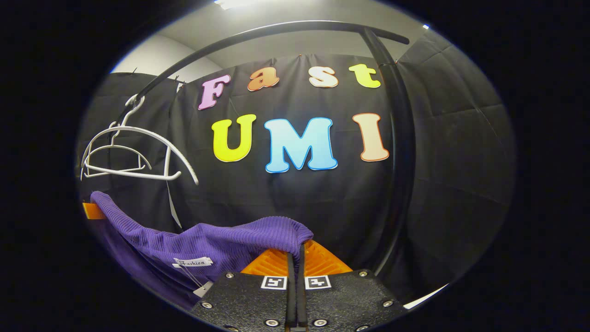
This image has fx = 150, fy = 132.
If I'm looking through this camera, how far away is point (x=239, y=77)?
83.6 cm
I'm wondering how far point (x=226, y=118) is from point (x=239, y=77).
40.9 cm
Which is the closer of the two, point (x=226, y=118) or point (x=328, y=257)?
point (x=328, y=257)
